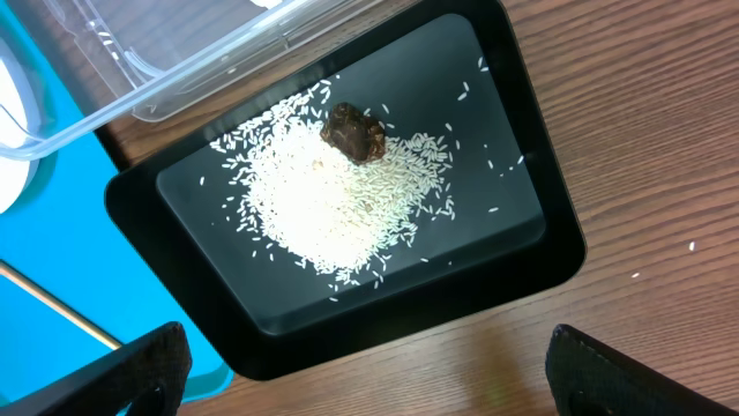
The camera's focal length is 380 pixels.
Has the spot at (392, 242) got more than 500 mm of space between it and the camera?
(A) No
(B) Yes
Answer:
A
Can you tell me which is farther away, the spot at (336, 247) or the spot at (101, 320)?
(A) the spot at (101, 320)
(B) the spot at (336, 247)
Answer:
A
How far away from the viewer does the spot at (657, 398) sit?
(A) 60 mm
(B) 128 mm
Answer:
A
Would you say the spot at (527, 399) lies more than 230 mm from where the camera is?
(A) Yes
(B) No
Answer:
A
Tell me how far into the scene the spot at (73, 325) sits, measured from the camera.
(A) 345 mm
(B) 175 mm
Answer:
A
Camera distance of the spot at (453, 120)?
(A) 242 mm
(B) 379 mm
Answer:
A
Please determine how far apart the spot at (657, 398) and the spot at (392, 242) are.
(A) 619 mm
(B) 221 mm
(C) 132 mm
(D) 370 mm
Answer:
B
